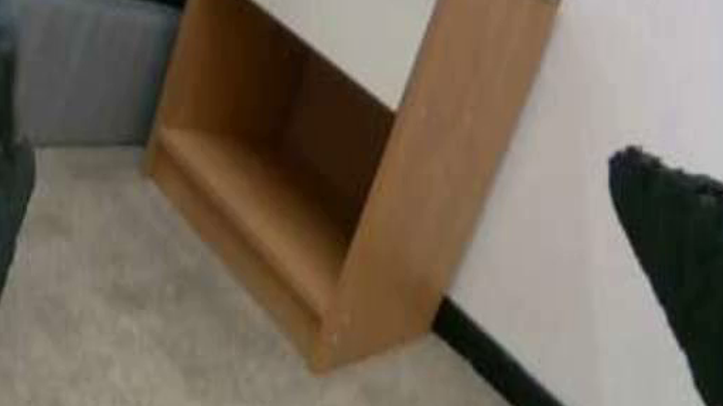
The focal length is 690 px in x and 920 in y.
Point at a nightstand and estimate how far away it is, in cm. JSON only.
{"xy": [338, 119], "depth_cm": 122.8}
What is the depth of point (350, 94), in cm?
121.2
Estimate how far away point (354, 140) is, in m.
1.204
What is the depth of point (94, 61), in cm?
102.5
